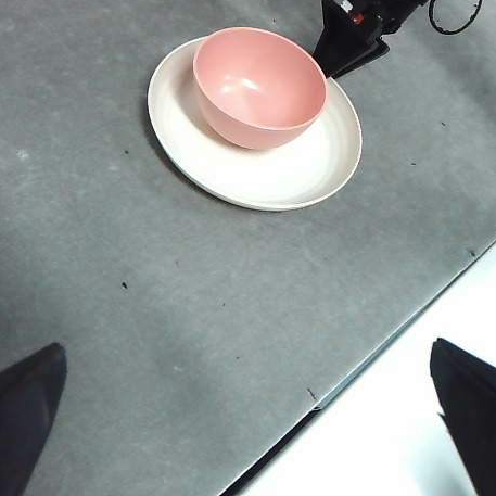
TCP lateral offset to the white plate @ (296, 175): Right 4 centimetres.
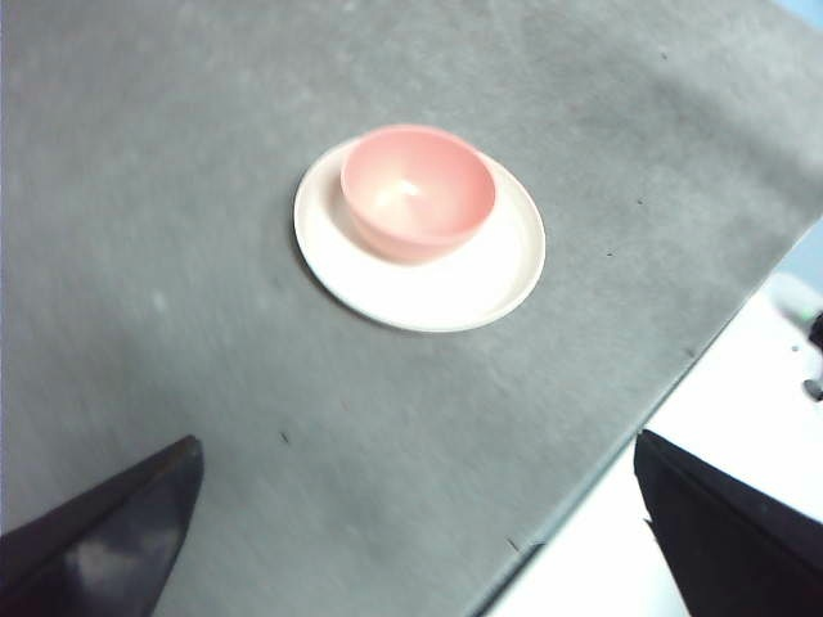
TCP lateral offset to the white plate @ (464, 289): Right 3 centimetres.
